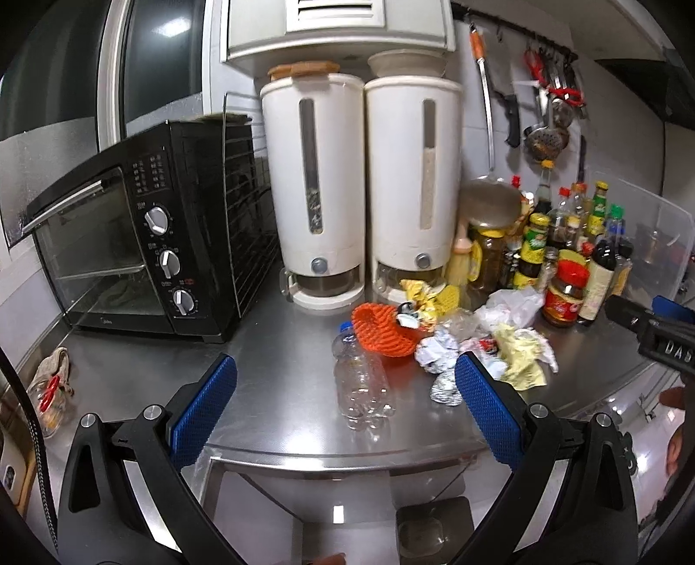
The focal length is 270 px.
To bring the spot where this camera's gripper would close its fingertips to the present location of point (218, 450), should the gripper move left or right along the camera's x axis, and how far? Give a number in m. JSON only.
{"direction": "left", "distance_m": 0.151}

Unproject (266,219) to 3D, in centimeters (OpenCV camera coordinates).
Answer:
(-21.2, -15.6, 65.6)

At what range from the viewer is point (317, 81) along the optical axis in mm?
287

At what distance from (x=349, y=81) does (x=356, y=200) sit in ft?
0.63

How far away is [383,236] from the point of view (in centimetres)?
45.2

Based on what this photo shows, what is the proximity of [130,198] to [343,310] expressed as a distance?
399 mm

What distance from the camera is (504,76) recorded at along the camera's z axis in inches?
15.36

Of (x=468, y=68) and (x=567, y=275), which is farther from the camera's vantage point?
(x=468, y=68)

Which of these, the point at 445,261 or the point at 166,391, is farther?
the point at 445,261

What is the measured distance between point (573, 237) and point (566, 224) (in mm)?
38

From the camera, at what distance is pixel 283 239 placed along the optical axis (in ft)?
1.45

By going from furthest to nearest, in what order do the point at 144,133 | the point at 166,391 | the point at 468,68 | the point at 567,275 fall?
1. the point at 468,68
2. the point at 567,275
3. the point at 166,391
4. the point at 144,133

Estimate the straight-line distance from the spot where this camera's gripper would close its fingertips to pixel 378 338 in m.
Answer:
0.19

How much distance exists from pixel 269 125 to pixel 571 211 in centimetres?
67.3

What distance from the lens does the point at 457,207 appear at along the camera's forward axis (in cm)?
43.4

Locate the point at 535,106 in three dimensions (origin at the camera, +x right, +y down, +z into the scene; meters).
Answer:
(0.441, -0.410, 0.412)

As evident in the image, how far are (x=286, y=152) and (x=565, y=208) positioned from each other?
2.035 ft

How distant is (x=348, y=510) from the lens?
449 mm

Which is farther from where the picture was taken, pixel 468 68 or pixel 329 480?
pixel 468 68

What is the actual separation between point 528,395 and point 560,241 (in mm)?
370

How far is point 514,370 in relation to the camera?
262 millimetres

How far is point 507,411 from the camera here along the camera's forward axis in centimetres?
6.7

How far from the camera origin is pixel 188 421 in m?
0.07

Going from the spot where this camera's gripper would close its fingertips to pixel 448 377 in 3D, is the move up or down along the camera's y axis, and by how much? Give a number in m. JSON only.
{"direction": "down", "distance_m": 0.079}

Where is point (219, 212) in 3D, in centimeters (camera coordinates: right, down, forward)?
(-20.0, -10.5, 37.2)

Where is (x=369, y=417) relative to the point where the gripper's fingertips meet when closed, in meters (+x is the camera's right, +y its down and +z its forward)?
(0.025, 0.128, 0.157)

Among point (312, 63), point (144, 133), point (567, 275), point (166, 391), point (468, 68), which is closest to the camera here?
point (144, 133)
